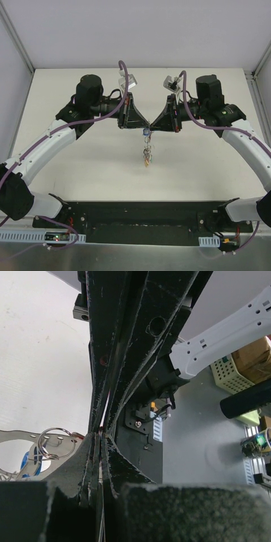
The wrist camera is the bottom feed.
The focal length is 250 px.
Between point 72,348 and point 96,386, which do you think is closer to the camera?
point 96,386

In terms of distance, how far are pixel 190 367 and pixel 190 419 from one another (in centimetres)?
26.2

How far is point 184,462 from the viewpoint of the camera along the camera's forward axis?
62.8 centimetres

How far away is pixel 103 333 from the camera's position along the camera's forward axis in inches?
5.20

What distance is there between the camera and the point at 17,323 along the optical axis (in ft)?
1.56

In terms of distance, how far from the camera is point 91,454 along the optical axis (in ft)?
0.34

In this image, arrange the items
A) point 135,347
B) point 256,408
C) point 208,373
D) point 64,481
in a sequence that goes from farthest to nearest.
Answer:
point 208,373, point 256,408, point 135,347, point 64,481

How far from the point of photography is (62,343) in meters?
0.53

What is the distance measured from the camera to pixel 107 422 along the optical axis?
0.495ft

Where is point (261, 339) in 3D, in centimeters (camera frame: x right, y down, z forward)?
(35.4, -19.1, 74.4)

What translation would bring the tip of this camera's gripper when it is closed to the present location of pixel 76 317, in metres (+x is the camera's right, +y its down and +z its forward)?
(-0.025, -0.088, 0.037)

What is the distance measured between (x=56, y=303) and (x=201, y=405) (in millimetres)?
501

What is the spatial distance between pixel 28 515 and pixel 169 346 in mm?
174

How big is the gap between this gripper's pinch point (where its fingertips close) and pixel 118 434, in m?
0.38

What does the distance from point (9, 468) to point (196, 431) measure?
50.1cm

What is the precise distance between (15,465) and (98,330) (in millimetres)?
321

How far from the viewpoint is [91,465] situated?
93mm

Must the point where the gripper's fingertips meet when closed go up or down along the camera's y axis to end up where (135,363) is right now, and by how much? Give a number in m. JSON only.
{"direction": "up", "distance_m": 0.044}

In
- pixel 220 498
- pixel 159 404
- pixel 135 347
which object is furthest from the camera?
pixel 159 404

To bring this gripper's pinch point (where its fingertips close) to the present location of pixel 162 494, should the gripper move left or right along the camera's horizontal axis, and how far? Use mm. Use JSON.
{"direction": "right", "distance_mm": 25}

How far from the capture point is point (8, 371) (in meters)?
0.42

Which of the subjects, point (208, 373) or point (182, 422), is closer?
point (182, 422)

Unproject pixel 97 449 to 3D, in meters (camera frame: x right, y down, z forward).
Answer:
(-0.018, 0.020, 0.111)

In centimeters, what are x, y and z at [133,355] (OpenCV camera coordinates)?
(-0.1, -2.8, 13.6)

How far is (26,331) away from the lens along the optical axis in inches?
18.93

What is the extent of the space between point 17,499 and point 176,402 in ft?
2.25
